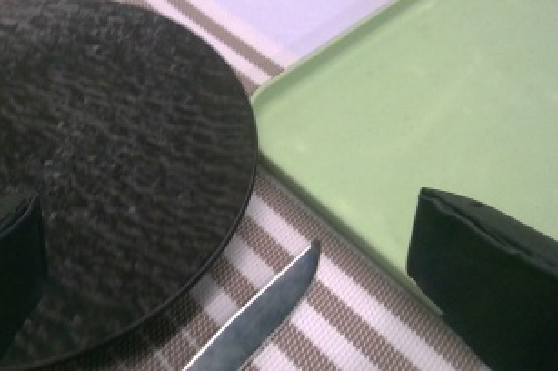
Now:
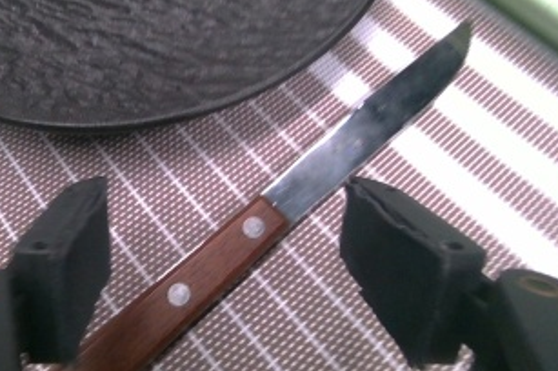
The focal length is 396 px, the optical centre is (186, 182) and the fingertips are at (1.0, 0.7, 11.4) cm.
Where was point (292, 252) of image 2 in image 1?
out of view
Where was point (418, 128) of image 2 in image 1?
[276, 344]
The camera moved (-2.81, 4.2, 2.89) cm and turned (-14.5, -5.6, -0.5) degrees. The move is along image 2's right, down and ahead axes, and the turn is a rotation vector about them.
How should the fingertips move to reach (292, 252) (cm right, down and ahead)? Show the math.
Match in image 1: out of view, so can't triangulate
Estimated depth ≈ 12.2 cm
Right of the camera = (x - centre x) × depth / focal length = (292 - 186) × 12.2 / 396 = 3.3 cm
Down from the camera = (y - centre y) × depth / focal length = (252 - 182) × 12.2 / 396 = 2.2 cm
From the fingertips = (right, down, depth) - fingertips = (3.3, 2.2, 12.2) - (1.0, 0.7, 11.4) = (2.3, 1.5, 0.8) cm
Between the fingers? maybe
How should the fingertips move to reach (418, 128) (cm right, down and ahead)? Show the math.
Match in image 1: (276, 344)
Lens distortion: small
Without the rotation = (276, 344) rotated by (14.5, 5.6, 0.5) degrees = (309, 239)
Shift in y = 239 - 128 = 111 px
Pixels from centre = 239 - 182 = 57 px
Depth = (focal length × move down - pixels from centre × move ahead) / shift = (396 × 4.2 - 57 × 2.89) / 111 = (1663.2 - 164.73) / 111 = 1498.47 / 111 = 13.5 cm
Right of the camera = (x - centre x) × depth / focal length = (418 - 186) × 13.5 / 396 = 7.9 cm
Down from the camera = (y - centre y) × depth / focal length = (128 - 182) × 13.5 / 396 = -1.8 cm
From the fingertips = (right, down, depth) - fingertips = (7.9, -1.8, 13.5) - (1.0, 0.7, 11.4) = (6.9, -2.5, 2.1) cm
Between the fingers? no
